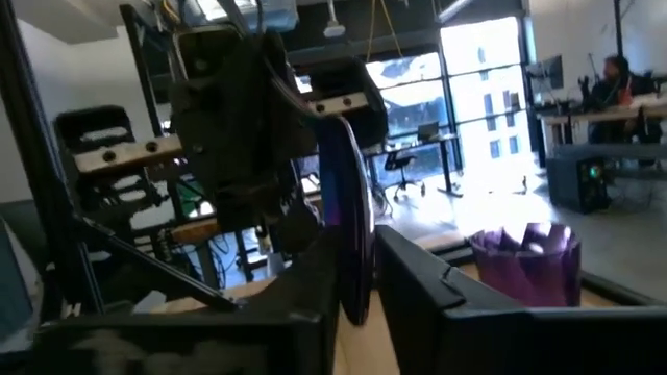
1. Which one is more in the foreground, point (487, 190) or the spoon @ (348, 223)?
The spoon @ (348, 223).
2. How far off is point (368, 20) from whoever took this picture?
437cm.
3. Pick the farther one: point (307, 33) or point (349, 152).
Point (307, 33).
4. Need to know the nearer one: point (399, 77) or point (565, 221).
Point (565, 221).
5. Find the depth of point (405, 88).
460cm.
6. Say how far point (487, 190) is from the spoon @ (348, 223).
447cm.
